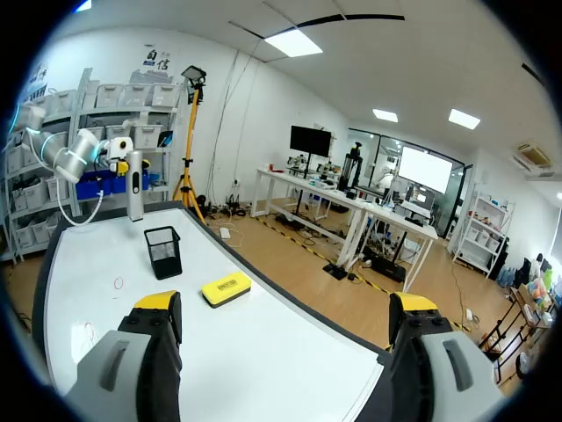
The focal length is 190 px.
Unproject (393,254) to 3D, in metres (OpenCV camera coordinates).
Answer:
(1.585, 0.576, 2.337)

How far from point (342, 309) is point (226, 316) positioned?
133.8 cm

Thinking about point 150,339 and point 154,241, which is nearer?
point 150,339

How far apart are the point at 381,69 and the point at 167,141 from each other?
300.5 centimetres

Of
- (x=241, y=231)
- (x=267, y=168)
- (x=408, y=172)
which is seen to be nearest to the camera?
(x=408, y=172)

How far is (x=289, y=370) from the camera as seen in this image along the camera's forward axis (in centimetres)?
22.4

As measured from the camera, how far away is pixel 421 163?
154.5 centimetres

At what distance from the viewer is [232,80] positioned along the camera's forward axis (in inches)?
86.64

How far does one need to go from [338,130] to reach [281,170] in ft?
10.63

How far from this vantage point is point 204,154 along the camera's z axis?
2405mm

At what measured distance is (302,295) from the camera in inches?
57.55

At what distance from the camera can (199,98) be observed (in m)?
1.54

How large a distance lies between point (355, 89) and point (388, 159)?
2.82m

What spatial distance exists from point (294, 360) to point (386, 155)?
5973 mm

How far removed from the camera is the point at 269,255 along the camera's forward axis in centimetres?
195.8

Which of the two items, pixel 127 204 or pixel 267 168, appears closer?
pixel 127 204

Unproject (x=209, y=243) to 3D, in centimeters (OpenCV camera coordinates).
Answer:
(-23.8, 8.7, 54.1)

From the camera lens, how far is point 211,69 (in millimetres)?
1874

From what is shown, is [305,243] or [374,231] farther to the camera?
[374,231]

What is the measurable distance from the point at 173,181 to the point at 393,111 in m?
4.58

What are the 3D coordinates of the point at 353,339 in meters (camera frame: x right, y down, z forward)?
(0.140, 0.257, 0.301)

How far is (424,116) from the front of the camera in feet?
8.88

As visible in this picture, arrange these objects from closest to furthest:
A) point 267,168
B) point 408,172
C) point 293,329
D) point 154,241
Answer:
point 293,329 → point 154,241 → point 408,172 → point 267,168
